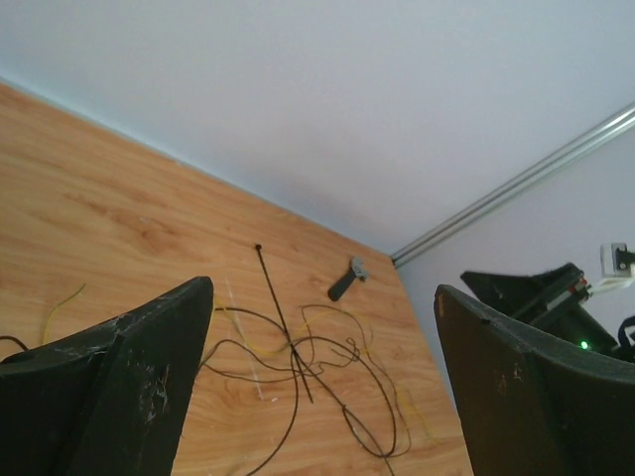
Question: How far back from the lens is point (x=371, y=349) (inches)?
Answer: Approximately 27.8 in.

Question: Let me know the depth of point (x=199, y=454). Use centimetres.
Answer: 36.4 cm, roughly.

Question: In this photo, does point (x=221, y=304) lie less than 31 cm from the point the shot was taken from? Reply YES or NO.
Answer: NO.

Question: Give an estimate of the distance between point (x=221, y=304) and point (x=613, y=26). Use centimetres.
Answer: 75.3 cm or so.

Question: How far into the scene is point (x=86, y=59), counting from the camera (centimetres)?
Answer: I'd say 45.3 cm.

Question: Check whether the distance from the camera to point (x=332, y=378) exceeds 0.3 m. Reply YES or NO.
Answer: YES.

